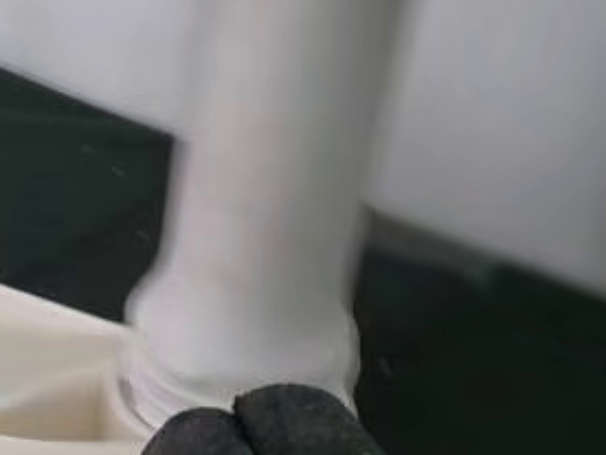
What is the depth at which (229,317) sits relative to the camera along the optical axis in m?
0.21

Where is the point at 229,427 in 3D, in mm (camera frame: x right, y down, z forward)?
(-7, 19, 85)

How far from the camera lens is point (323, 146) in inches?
7.71

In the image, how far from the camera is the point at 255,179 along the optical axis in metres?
0.20

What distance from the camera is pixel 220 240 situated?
0.20m

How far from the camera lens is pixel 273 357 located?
21.2 cm

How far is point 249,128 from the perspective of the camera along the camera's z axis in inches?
7.65

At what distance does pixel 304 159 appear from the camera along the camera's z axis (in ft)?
0.64

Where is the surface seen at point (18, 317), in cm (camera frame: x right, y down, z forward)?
(-7.5, 2.4, 23.0)

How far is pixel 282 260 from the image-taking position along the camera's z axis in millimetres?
204

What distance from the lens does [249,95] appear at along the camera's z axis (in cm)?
19.2
